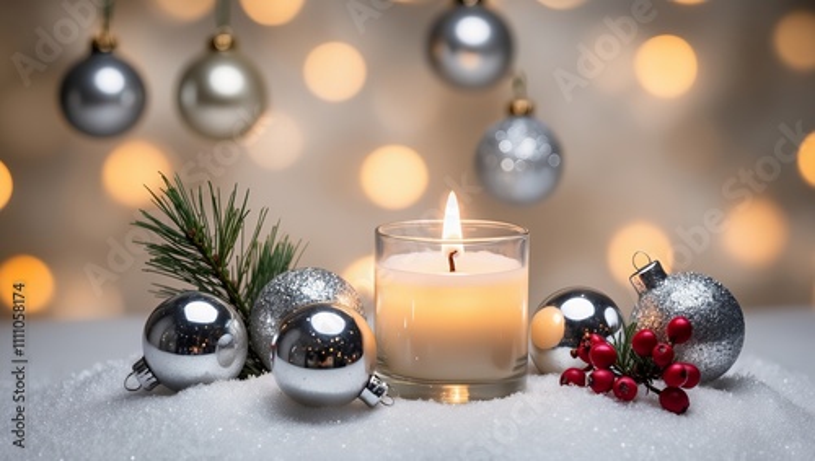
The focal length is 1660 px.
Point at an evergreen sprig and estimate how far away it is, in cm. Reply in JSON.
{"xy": [214, 248], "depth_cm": 82.9}
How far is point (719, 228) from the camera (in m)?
1.249
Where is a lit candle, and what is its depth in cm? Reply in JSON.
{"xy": [452, 307], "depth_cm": 74.7}
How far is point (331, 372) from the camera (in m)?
0.721
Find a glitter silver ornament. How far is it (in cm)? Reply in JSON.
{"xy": [698, 310], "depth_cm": 77.7}
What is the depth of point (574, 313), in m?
0.802
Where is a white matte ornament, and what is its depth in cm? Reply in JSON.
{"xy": [222, 93], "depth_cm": 106.8}
